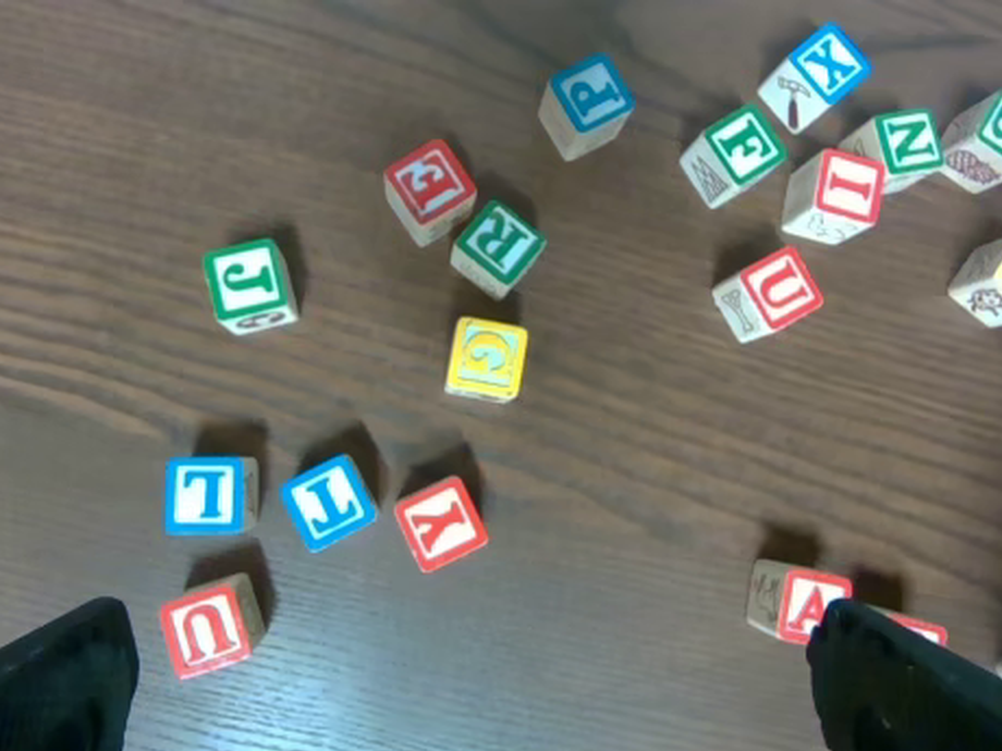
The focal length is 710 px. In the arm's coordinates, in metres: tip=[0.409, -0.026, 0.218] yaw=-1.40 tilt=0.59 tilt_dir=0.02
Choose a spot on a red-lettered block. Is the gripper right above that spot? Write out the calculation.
Red-lettered block: pixel (441, 521)
Going straight down, the gripper lands at: (415, 534)
Gap right in the picture ≈ 0.010 m
Gap up in the picture ≈ 0.005 m
Picture right, in the arm's axes = (cos(yaw), sin(yaw)) = (cos(-1.40), sin(-1.40)) = (0.170, -0.985)
Picture up, in the arm's axes = (-sin(yaw), cos(yaw)) = (0.985, 0.170)
Move = gap right × picture right + gap up × picture up = 0.010 × (0.170, -0.985) + 0.005 × (0.985, 0.170) = (0.007, -0.009) m
Target = tip + move = (0.409, -0.026) + (0.007, -0.009) = (0.416, -0.035) m
Distance to move = √(0.007² + (-0.009)²) = 0.011 m
Lined up (within 0.02 m)? 0.011 < 0.02, so yes
